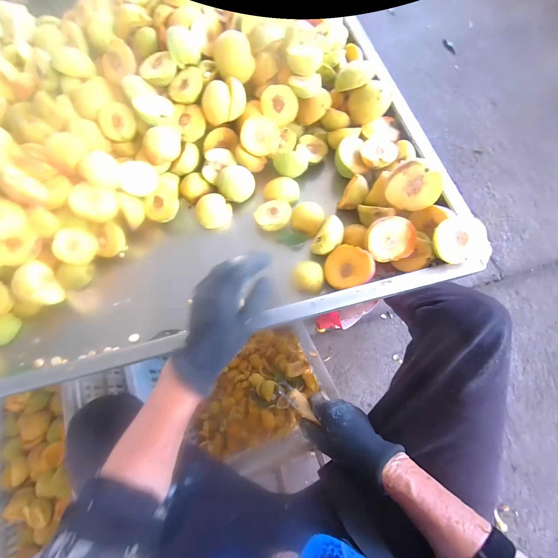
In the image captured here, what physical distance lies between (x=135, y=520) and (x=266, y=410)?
0.382 m

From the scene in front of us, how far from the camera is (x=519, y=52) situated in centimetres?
121.9

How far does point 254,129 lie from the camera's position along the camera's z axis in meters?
0.451

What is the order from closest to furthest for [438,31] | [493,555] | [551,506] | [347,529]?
[493,555] → [347,529] → [551,506] → [438,31]

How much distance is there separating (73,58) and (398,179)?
0.583 meters

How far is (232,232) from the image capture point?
0.502 metres

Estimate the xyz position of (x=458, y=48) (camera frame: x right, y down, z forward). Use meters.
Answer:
(0.832, -1.068, 1.245)

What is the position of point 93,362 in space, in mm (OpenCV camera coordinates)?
(-243, 109, 353)

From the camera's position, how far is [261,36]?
443 millimetres

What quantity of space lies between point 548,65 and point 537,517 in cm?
171.9

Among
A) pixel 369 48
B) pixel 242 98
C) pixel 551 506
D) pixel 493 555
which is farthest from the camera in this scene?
pixel 551 506

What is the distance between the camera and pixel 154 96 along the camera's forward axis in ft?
1.478

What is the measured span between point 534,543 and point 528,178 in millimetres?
1073

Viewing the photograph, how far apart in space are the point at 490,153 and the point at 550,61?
0.675m

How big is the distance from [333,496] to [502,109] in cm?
147.3

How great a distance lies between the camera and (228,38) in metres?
0.441

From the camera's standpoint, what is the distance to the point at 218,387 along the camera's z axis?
68.0 centimetres

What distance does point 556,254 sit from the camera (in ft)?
2.761

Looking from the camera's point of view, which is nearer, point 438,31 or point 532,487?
point 532,487

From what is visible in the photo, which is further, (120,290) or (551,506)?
(551,506)

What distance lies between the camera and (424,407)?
0.358 metres

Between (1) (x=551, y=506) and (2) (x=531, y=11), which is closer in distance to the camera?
(1) (x=551, y=506)

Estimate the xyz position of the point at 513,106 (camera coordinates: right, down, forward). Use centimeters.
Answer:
(96.5, -71.0, 110.8)
